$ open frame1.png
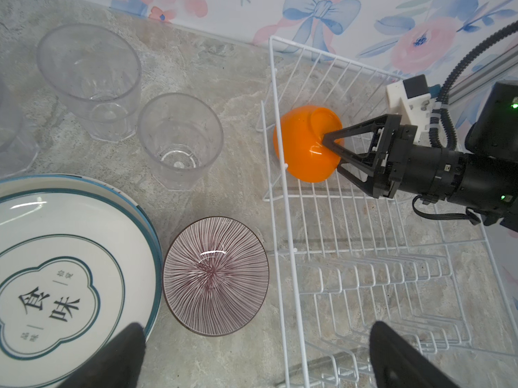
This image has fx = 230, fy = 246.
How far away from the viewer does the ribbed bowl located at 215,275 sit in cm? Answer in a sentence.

The depth of the ribbed bowl located at 215,275 is 28.6 cm.

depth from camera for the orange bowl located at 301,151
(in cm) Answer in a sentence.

From the lens, the orange bowl located at 301,151 is about 31.7 cm away.

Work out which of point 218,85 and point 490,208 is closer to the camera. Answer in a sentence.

Measured from the camera, the closer of point 218,85 and point 490,208 is point 490,208.

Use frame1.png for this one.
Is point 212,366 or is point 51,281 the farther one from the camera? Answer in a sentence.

Between point 212,366 and point 51,281, the greater distance from the camera belongs to point 212,366.

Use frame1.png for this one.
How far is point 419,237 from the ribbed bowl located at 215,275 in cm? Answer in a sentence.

The Euclidean distance from point 419,237 to the ribbed bowl located at 215,275 measures 40.7 cm.

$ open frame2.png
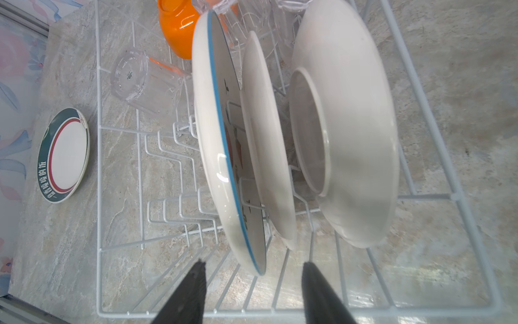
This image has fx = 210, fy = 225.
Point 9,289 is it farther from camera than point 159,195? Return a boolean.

true

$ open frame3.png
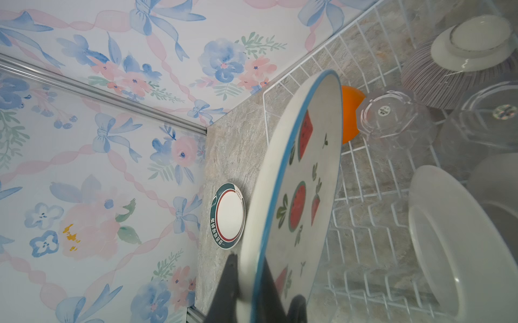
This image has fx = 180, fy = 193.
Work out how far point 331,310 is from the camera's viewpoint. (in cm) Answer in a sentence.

The range from the camera to point 331,310 is 33.7 cm.

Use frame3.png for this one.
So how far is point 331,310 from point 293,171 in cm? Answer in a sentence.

Between point 331,310 and point 293,171, the distance is 35.7 cm.

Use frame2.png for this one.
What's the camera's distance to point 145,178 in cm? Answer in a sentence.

Relative to the camera, point 145,178 sits at a depth of 37.9 cm.

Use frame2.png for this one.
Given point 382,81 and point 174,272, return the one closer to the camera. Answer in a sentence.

Depth-wise, of point 382,81 and point 174,272, the nearer is point 382,81.

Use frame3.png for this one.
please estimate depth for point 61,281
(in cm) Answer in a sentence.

By my estimate, point 61,281 is 51.4 cm from the camera.

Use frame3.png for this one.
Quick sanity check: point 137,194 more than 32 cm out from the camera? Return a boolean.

true

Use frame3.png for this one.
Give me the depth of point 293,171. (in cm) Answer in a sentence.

In camera coordinates, point 293,171 has a depth of 12.0 cm.

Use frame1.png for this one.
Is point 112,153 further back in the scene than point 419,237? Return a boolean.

false

